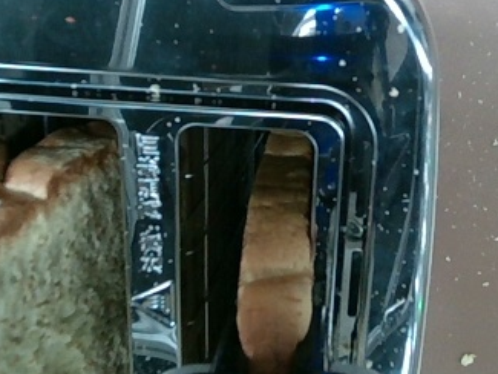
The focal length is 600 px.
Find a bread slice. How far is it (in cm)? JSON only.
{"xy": [273, 262], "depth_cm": 14.3}
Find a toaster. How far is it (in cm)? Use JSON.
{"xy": [149, 140], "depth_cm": 15.3}
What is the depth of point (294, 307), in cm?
13.7
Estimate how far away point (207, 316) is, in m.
0.181
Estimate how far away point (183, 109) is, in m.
0.150
